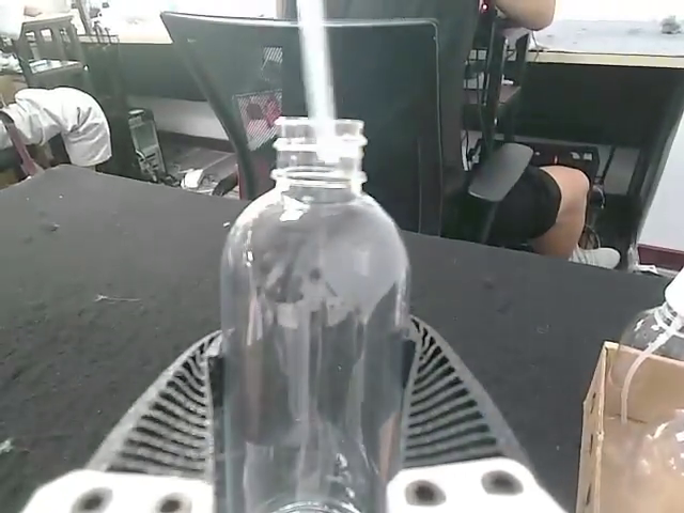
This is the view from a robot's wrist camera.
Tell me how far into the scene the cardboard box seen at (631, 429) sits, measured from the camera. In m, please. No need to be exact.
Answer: 0.3 metres.
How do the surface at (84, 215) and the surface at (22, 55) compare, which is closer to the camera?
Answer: The surface at (84, 215).
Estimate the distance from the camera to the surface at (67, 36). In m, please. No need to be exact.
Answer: 1.8 metres.
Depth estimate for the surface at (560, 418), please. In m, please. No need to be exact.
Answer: 0.3 metres.
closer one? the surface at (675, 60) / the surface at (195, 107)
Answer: The surface at (675, 60).
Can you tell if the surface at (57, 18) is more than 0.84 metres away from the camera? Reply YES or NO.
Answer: YES.
